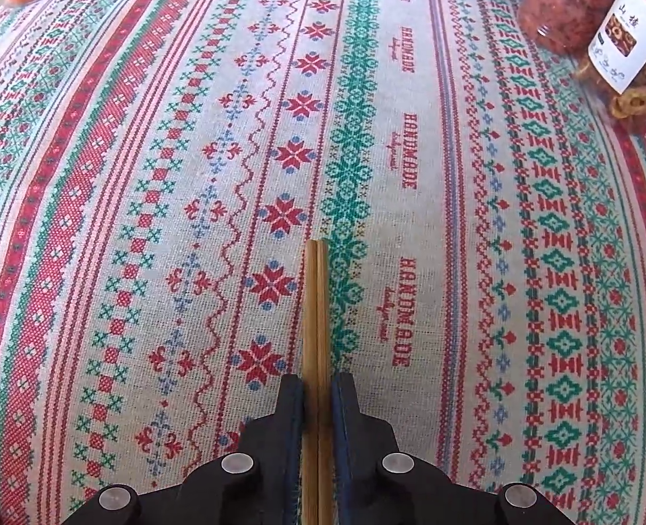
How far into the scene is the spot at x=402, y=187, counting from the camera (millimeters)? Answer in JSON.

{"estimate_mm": 157}

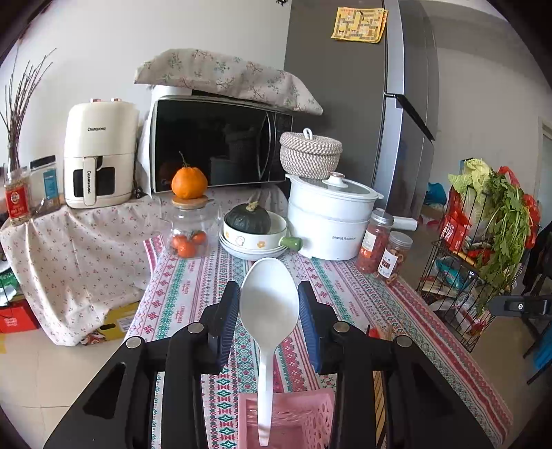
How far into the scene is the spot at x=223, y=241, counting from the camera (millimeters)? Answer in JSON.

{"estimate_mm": 485}

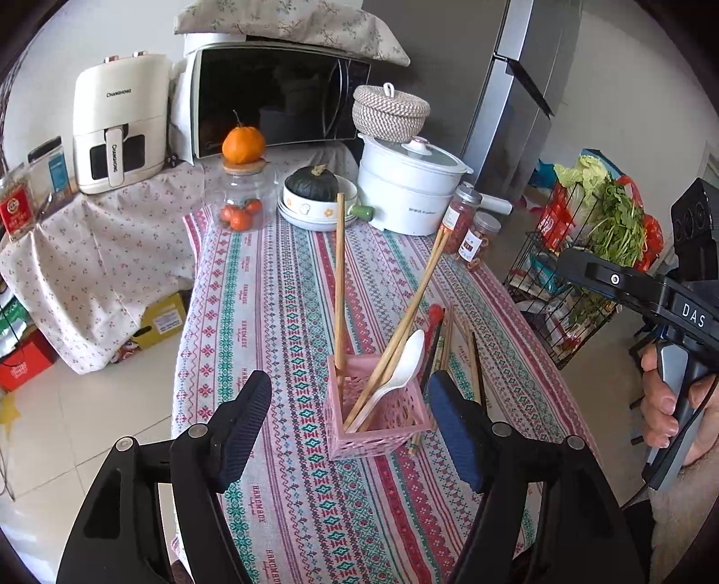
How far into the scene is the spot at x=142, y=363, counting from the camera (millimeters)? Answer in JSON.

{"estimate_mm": 570}

